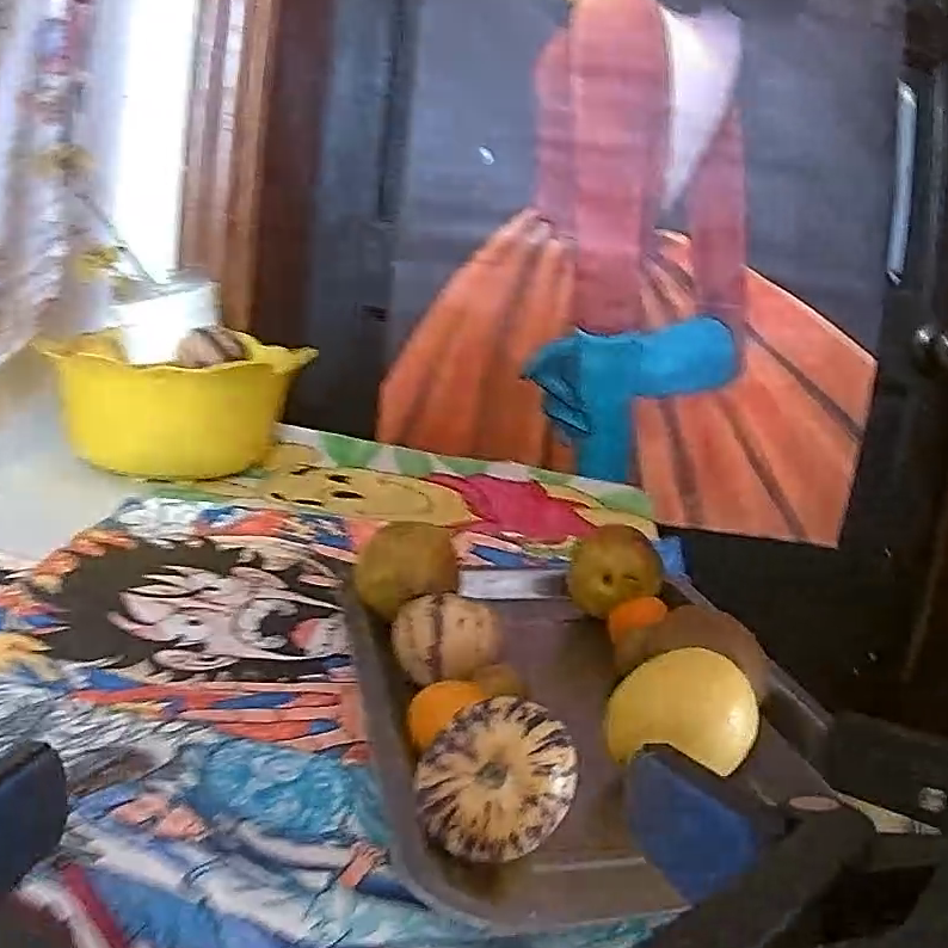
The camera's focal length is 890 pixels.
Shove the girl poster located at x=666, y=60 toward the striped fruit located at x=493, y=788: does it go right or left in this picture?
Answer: left
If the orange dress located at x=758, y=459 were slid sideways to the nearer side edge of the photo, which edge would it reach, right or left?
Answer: right
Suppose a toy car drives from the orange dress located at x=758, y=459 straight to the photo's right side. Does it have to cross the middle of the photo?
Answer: no
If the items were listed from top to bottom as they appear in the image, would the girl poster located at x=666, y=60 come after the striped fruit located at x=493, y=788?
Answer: no
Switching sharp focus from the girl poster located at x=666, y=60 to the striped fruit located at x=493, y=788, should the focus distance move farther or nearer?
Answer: nearer
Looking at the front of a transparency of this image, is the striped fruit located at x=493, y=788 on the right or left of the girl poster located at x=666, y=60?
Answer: left
